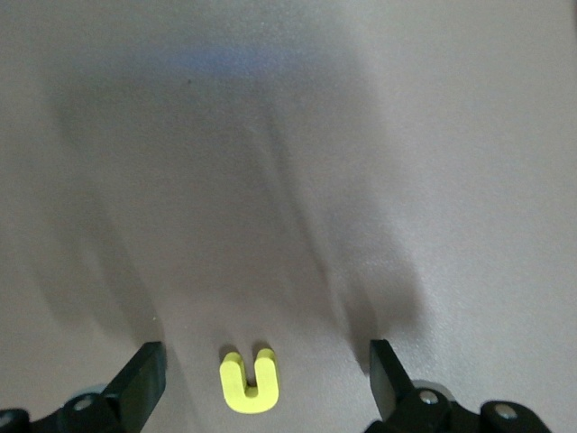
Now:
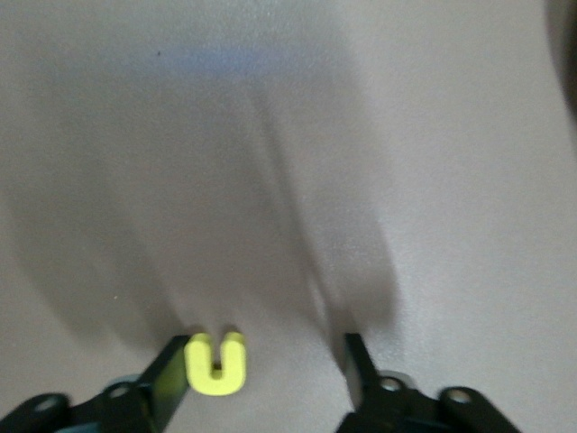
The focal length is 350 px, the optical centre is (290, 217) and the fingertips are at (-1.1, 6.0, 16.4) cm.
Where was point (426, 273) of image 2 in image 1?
[462, 286]
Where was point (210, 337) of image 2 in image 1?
[242, 356]
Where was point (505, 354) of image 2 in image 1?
[551, 367]
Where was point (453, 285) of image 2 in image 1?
[490, 297]
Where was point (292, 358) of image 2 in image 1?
[323, 371]
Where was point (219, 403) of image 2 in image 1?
[257, 421]
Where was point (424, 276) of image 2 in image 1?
[459, 288]
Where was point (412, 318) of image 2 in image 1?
[450, 332]
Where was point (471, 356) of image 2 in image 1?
[514, 370]
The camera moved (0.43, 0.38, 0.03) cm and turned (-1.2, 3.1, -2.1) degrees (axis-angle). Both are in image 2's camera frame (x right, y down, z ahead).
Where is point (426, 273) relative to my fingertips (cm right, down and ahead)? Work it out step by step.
Same point in image 1: (462, 286)
Lens distortion: small
Corrected for the turn = (462, 286) rotated by (1.2, -3.1, 2.1) degrees = (436, 283)
Disparity in x = 436 - 426 = 10 px
Pixels from centre = 436 - 290 = 146 px
Depth = (focal length * move right - pixels from centre * move ahead) / disparity = (350 * 0.43 - 146 * 0.03) / 10 = (150.5 - 4.38) / 10 = 146.12 / 10 = 14.6 cm
Right of the camera = (x - centre x) * depth / focal length = (426 - 290) * 14.6 / 350 = 5.7 cm
Down from the camera = (y - centre y) * depth / focal length = (273 - 217) * 14.6 / 350 = 2.3 cm
Offset = (right, down, depth) - fingertips = (5.7, 2.3, 14.6) - (-1.1, 6.0, 16.4) = (6.8, -3.7, -1.8) cm
Between the fingers? no
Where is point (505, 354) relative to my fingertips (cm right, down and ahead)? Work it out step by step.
Same point in image 1: (551, 367)
Lens distortion: small
Corrected for the turn = (551, 367) rotated by (1.2, -3.1, 2.1) degrees = (515, 362)
Disparity in x = 515 - 505 = 10 px
Pixels from centre = 515 - 290 = 225 px
Depth = (focal length * move right - pixels from centre * move ahead) / disparity = (350 * 0.43 - 225 * 0.03) / 10 = (150.5 - 6.75) / 10 = 143.75 / 10 = 14.4 cm
Right of the camera = (x - centre x) * depth / focal length = (505 - 290) * 14.4 / 350 = 8.8 cm
Down from the camera = (y - centre y) * depth / focal length = (354 - 217) * 14.4 / 350 = 5.6 cm
Offset = (right, down, depth) - fingertips = (8.8, 5.6, 14.4) - (-1.1, 6.0, 16.4) = (9.9, -0.4, -2.0) cm
Between the fingers? no
